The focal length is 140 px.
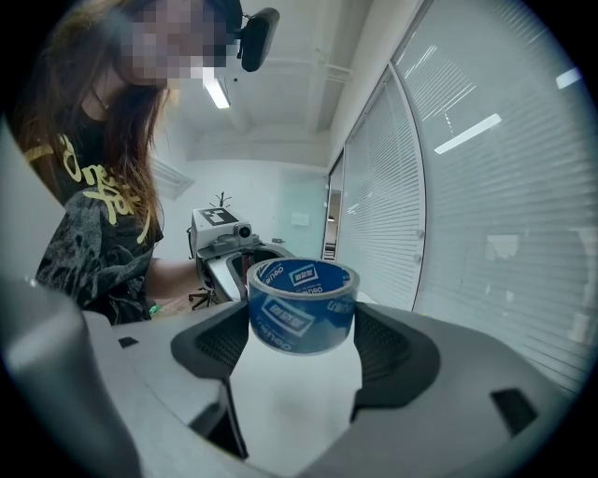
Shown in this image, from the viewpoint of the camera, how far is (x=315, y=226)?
2.37m

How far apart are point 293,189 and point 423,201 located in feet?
6.96

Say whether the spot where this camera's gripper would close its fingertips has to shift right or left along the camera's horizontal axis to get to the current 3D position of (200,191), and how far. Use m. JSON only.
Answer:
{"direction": "left", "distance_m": 1.944}

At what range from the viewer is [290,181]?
238.1 cm

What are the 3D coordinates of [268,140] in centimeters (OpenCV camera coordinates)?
(-63.4, -187.5, 243.2)

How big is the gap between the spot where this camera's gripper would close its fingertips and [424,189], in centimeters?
66.1

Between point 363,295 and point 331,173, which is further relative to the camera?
point 331,173

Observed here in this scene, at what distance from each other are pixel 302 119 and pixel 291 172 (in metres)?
1.16

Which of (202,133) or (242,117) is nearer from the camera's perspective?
(242,117)

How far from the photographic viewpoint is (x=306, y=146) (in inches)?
96.43

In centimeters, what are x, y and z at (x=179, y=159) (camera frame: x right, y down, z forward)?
(-252.4, -159.5, 218.0)

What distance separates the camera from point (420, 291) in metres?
0.43

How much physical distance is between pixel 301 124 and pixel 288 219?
2.01m

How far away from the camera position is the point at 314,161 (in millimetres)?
2427

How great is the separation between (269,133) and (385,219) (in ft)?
9.28

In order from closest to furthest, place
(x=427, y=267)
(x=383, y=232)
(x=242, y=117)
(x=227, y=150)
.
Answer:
1. (x=427, y=267)
2. (x=383, y=232)
3. (x=242, y=117)
4. (x=227, y=150)

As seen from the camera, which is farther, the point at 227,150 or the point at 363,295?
the point at 227,150

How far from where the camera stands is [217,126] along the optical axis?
7.594 ft

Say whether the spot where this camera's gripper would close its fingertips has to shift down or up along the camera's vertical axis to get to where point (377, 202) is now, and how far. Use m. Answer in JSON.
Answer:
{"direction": "up", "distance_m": 0.271}

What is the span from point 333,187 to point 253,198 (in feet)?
4.72

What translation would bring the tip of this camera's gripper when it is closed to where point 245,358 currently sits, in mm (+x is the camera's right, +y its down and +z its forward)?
(-131, 254, 162)

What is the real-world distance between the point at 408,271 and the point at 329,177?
2.24m

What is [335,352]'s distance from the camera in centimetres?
32.4

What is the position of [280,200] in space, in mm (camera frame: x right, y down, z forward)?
(-343, -605, 2360)

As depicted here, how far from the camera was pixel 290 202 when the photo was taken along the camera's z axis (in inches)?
93.04

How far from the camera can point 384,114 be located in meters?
0.71

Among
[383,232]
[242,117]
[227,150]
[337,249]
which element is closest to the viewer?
[383,232]
